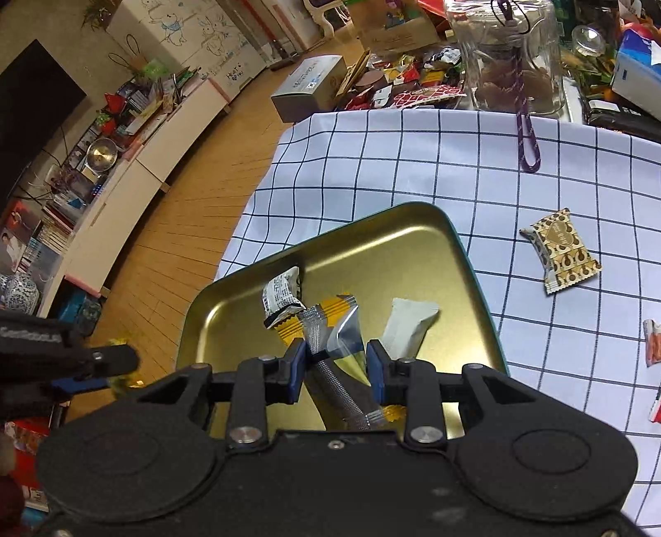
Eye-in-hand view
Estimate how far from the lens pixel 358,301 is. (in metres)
0.279 metres
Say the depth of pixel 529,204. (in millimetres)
239 millimetres
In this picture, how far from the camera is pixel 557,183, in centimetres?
22.6 centimetres
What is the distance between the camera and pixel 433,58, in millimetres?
359 millimetres
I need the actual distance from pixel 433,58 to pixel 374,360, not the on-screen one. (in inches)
17.5 inches
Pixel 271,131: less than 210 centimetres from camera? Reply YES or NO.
YES
